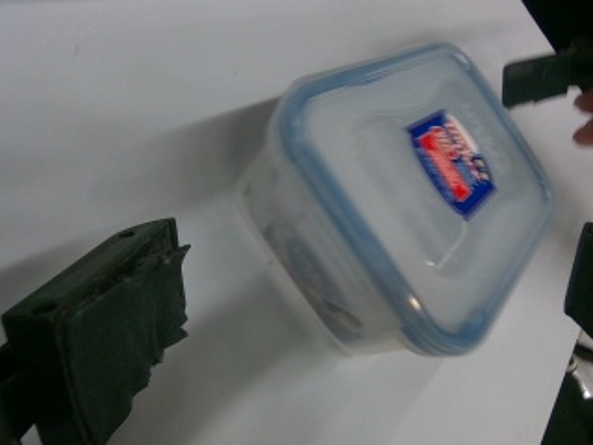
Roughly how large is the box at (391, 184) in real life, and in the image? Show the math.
Real size ≈ 9.2 cm
Edges: (311, 76), (491, 319)
Apparent size = √((491 - 311)² + (319 - 76)²) = 302 px
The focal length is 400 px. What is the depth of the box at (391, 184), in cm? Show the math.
Distance from the camera = focal length · real size / apparent size = 400 · 9.2 / 302 = 12.2 cm
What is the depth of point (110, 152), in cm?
12.6
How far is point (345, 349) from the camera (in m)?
0.148
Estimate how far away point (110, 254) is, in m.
0.072
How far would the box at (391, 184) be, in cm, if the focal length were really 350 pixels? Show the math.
Distance from the camera = focal length · real size / apparent size = 350 · 9.2 / 302 = 10.7 cm
